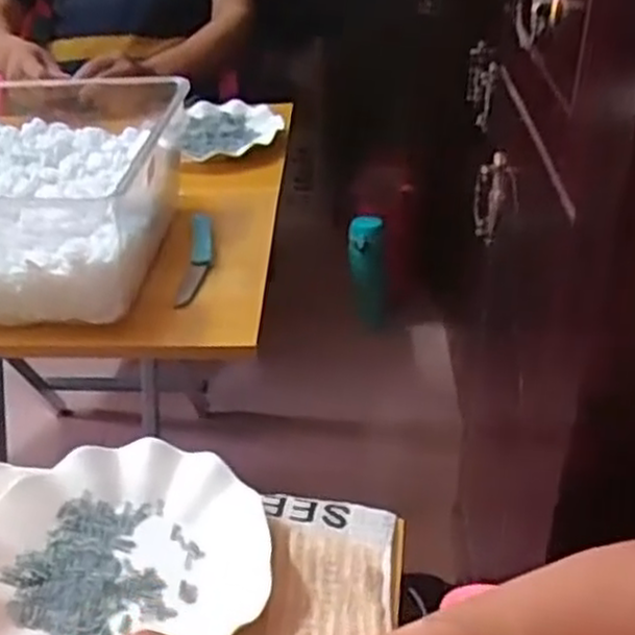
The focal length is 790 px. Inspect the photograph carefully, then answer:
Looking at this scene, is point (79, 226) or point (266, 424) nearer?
point (79, 226)

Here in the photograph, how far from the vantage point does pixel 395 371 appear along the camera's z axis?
1.482 metres

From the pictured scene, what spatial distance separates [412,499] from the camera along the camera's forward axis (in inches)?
57.96

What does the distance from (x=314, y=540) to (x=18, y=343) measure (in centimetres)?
35.2

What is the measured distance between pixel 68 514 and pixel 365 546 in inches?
7.56

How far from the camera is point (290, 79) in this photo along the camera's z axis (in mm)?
1557

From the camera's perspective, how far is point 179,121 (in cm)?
103.6

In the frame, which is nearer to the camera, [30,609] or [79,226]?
[30,609]

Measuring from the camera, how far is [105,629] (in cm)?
43.5

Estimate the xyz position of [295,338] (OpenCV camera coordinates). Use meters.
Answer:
(-0.042, 0.038, 1.430)

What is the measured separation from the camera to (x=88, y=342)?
26.96 inches

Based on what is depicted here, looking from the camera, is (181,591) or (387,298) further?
(387,298)

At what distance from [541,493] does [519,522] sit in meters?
0.066

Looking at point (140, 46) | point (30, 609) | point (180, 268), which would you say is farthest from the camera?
point (140, 46)

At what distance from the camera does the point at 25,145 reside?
82.1cm

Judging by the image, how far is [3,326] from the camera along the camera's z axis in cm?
69.8

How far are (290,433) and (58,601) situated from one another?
0.971 meters

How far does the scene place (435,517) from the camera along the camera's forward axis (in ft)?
4.809

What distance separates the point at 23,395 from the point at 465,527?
0.830 metres

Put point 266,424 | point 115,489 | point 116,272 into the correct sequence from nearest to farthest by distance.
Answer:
point 115,489
point 116,272
point 266,424

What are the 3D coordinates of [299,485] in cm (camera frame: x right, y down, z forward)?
(-3.4, 30.7, 144.0)

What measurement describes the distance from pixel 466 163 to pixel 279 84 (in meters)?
0.428

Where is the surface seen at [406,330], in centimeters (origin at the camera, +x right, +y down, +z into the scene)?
(15.8, 2.4, 148.1)
